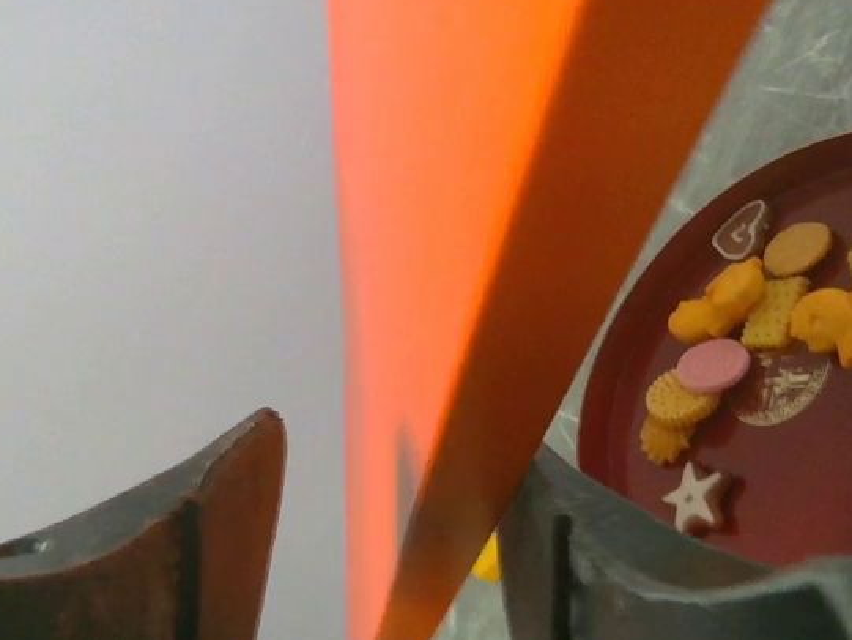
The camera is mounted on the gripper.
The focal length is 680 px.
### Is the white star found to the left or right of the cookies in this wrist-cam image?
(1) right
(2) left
(2) left

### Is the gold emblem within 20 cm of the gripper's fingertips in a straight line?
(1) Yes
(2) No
(2) No

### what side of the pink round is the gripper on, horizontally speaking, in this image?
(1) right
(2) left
(2) left

